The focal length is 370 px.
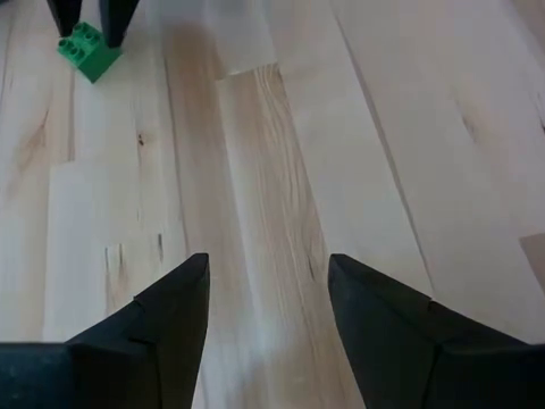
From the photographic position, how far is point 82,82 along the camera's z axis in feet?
0.90

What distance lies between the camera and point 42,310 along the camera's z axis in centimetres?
21.3

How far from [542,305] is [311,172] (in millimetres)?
123

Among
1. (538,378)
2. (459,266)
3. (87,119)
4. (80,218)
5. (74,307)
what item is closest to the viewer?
(538,378)

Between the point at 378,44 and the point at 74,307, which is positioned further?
the point at 378,44

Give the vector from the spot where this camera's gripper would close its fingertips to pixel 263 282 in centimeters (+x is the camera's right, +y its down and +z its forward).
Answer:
(-0.5, 2.1, 8.7)

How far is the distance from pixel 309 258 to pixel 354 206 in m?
0.04

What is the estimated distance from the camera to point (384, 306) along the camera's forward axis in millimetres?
75

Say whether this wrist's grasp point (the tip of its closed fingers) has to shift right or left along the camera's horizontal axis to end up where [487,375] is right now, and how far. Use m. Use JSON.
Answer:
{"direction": "right", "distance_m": 0.028}

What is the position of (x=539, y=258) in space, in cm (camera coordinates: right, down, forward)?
(12.2, 2.5, 17.8)

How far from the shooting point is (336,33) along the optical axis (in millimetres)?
246

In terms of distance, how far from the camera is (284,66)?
244 mm

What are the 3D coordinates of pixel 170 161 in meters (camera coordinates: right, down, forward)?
(-0.066, -0.028, 0.234)

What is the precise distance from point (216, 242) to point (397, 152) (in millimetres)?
113

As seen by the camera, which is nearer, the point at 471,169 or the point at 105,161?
the point at 471,169

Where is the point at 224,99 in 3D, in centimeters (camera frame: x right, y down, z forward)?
(-3.3, -7.0, 24.4)

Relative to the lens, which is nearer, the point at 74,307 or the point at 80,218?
the point at 74,307

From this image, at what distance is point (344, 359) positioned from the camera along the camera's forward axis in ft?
0.58

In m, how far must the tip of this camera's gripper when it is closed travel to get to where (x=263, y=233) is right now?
0.10

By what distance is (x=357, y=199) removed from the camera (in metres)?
0.20

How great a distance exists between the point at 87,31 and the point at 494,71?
27.4 centimetres

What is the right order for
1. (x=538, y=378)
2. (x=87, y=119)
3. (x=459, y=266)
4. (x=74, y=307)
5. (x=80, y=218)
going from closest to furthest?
(x=538, y=378) → (x=459, y=266) → (x=74, y=307) → (x=80, y=218) → (x=87, y=119)

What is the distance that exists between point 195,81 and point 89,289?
0.15m

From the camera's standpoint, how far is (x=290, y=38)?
9.91 inches

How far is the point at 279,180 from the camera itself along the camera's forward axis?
21.6 centimetres

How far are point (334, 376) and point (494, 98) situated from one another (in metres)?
0.17

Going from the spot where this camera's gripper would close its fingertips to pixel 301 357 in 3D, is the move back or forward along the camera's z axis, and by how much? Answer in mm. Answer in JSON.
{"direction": "forward", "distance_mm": 71}
